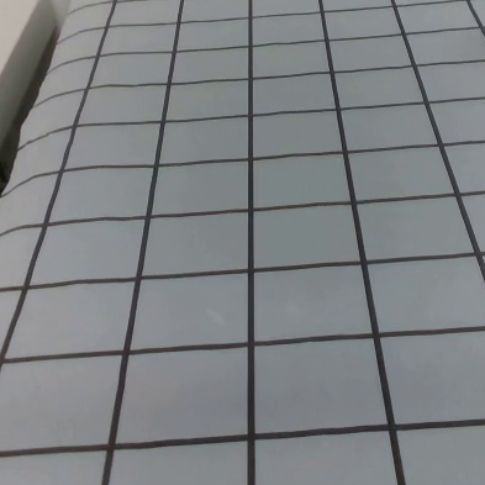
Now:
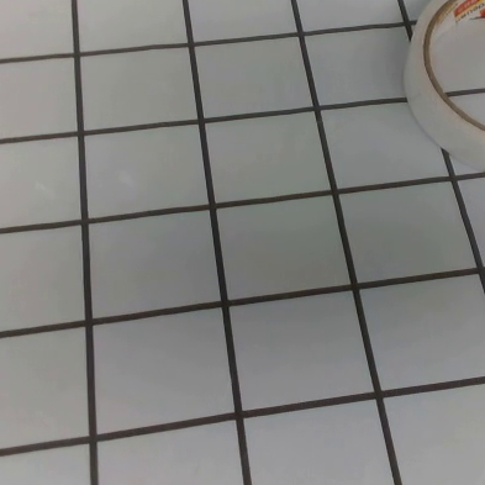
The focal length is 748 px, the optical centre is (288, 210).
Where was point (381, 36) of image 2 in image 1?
out of view
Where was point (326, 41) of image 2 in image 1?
[483, 200]
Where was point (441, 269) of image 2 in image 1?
out of view
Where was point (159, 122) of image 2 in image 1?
[324, 263]
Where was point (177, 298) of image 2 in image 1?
[341, 417]
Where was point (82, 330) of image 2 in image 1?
[243, 444]
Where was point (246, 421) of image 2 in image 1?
out of view
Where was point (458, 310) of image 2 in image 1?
out of view
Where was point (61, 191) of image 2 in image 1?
[230, 318]
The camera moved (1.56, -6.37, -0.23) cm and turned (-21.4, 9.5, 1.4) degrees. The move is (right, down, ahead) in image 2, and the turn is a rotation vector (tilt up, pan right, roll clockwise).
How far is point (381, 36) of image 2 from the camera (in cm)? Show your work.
In image 1: out of view, so can't triangulate
Depth by eye ≈ 36.2 cm
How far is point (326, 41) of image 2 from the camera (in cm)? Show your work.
In image 1: (483, 200)
Lens distortion: small
Without the rotation = (483, 200) rotated by (21.4, -9.5, -1.4) degrees = (360, -94)
Shift in y = -94 - 41 = -135 px
Pixels from centre = -94 - 210 = -304 px
Depth = (focal length × move down - pixels from centre × move ahead) / shift = (748 × (-6.37) - (-304) × (-0.23)) / (-135) = (-4764.76 - 69.92) / (-135) = -4834.68 / (-135) = 35.8 cm
